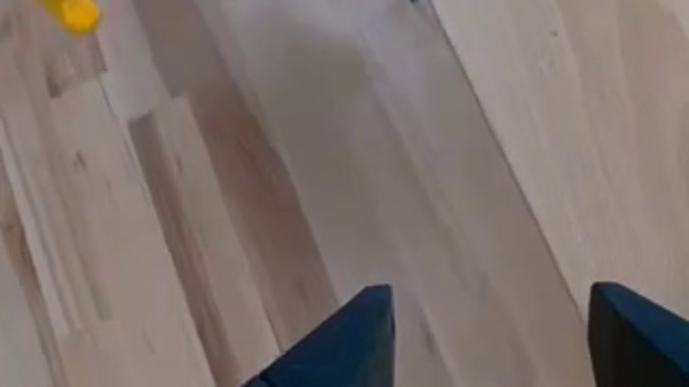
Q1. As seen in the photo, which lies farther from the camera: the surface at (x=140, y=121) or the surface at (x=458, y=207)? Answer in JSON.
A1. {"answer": "surface at (x=140, y=121)"}

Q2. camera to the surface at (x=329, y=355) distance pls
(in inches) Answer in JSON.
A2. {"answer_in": 3.2}

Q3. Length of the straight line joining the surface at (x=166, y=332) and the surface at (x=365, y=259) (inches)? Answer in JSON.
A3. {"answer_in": 5.2}

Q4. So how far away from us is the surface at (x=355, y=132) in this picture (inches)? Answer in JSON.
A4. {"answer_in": 17.0}

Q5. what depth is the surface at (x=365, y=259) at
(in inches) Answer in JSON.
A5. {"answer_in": 16.4}

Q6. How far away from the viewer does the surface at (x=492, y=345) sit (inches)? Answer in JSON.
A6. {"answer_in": 15.3}

